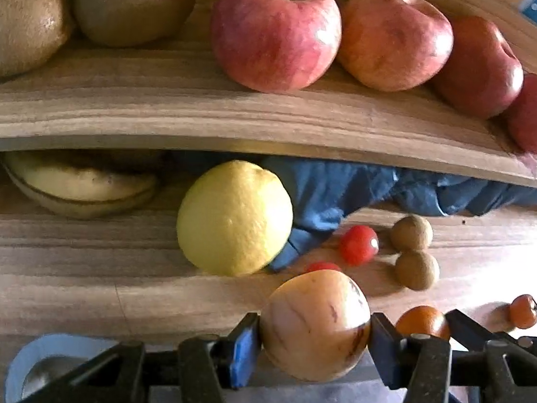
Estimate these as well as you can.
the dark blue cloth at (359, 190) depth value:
20.6 cm
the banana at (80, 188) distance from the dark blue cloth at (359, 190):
15.6 cm
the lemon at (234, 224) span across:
5.3 cm
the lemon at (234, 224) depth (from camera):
15.5 cm
